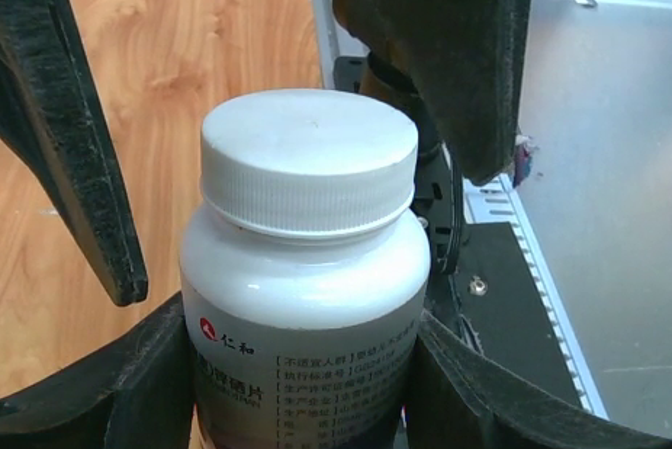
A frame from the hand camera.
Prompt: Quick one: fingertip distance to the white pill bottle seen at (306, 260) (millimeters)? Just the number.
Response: 58

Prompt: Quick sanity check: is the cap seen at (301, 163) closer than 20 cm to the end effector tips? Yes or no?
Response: Yes.

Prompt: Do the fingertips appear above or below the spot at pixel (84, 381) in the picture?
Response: Above.

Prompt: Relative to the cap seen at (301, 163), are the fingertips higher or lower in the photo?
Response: Lower.

